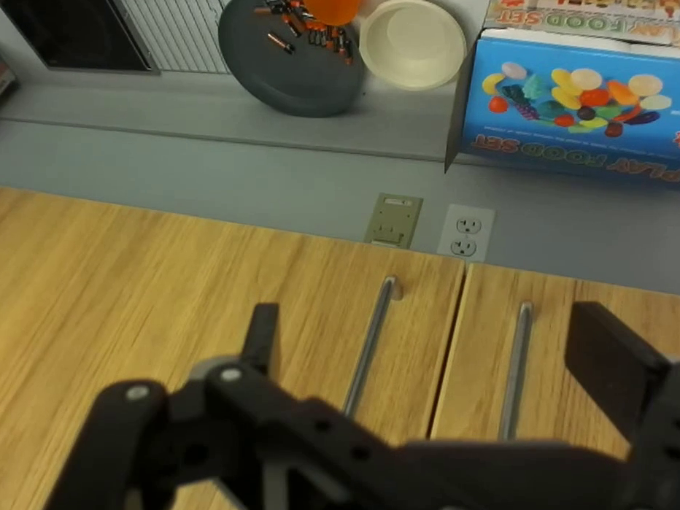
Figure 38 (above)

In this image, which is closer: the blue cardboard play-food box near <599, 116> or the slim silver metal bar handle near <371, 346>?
slim silver metal bar handle
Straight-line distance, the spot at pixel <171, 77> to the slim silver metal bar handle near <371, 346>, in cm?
93.2
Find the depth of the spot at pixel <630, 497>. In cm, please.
7.5
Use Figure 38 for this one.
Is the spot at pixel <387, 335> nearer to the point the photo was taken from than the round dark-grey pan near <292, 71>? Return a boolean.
true
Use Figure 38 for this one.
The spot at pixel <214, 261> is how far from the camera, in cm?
38.4
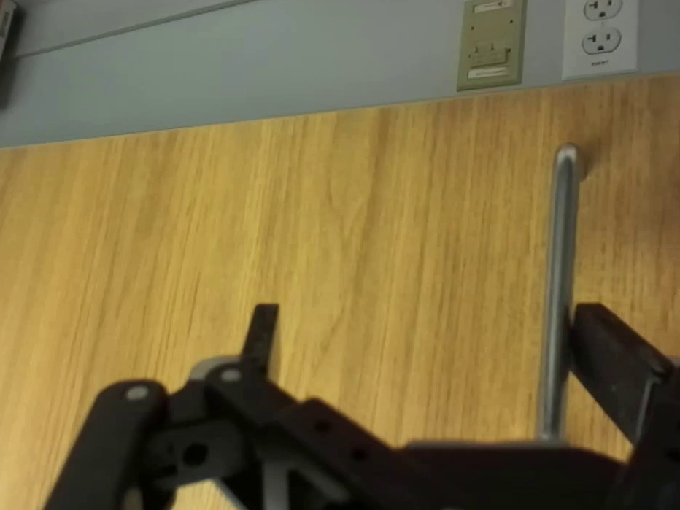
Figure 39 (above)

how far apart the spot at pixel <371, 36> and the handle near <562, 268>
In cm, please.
61.5
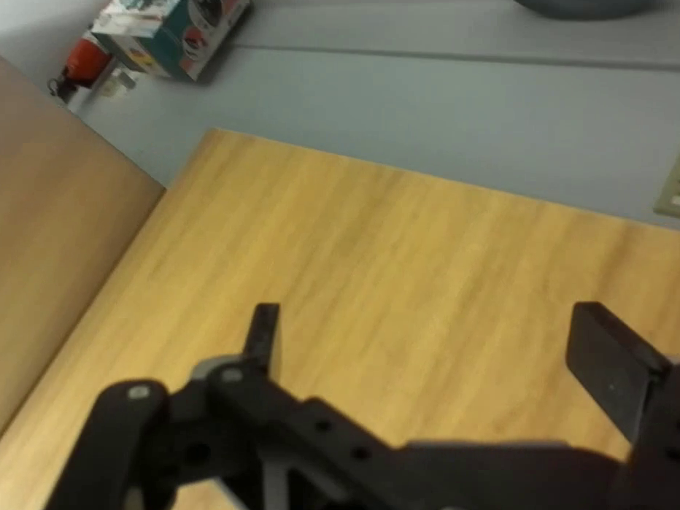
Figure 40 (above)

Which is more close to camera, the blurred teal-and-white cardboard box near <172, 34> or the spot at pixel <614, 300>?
spot at pixel <614, 300>
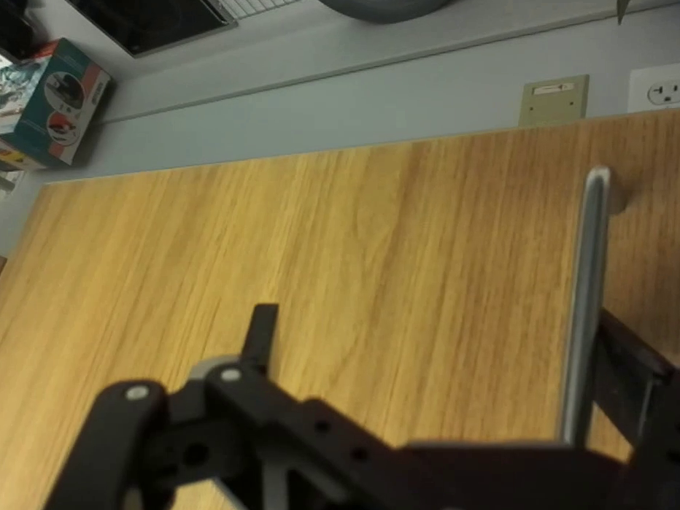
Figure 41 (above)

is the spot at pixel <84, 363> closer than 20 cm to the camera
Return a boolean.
false
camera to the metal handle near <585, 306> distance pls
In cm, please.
15.3
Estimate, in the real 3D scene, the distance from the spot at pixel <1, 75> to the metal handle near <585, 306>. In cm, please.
141.7
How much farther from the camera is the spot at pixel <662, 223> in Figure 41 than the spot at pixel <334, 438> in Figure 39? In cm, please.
8.1
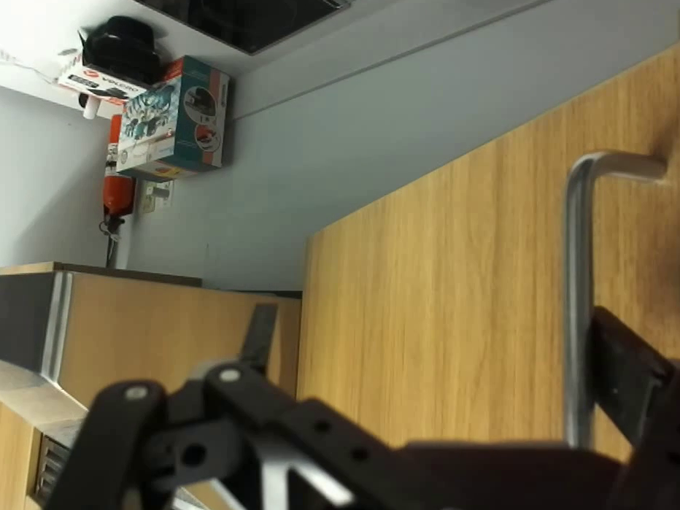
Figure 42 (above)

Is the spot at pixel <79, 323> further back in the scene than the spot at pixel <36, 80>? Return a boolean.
false
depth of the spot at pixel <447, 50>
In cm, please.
92.4
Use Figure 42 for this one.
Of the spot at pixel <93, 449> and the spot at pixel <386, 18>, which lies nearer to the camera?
spot at pixel <93, 449>
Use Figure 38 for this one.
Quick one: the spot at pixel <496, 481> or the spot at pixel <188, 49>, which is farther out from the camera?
spot at pixel <188, 49>
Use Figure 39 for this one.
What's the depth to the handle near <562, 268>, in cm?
16.6
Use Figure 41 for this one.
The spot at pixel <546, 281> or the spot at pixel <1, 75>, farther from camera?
spot at pixel <1, 75>
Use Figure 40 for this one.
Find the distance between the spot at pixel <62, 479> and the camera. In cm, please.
8.5
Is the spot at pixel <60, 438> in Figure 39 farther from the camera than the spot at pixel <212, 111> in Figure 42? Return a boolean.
false
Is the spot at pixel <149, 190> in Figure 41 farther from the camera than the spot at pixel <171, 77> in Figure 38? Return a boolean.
false
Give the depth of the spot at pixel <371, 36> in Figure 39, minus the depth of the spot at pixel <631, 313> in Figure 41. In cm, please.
54.3
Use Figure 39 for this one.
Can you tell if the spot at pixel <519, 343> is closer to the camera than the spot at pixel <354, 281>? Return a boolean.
true
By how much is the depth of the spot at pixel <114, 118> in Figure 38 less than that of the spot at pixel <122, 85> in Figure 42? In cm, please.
18.8
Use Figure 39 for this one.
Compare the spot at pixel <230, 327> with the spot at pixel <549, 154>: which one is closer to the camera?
spot at pixel <549, 154>
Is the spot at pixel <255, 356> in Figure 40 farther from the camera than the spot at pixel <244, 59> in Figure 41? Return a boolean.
false
